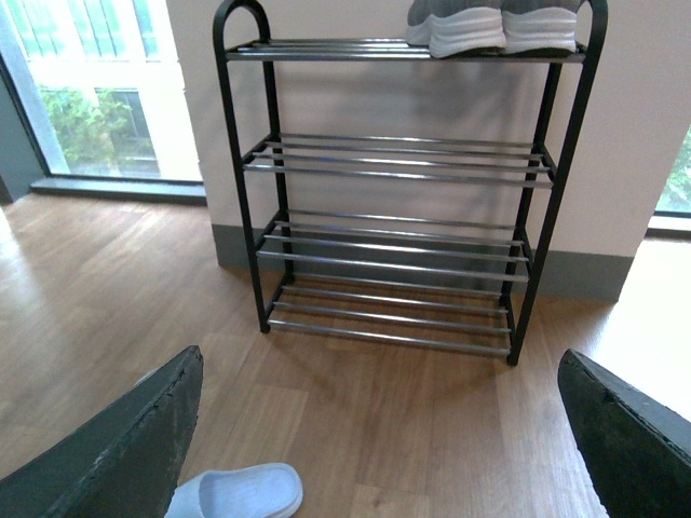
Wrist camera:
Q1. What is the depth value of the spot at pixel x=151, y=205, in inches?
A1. 57.8 in

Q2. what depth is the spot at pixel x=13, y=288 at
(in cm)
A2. 114.5 cm

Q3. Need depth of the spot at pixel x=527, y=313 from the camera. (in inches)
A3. 27.5 in

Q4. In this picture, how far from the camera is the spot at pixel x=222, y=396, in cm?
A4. 76.3 cm

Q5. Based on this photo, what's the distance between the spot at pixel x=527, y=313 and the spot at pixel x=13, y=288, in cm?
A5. 127.1 cm

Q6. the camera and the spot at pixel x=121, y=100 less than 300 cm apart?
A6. yes

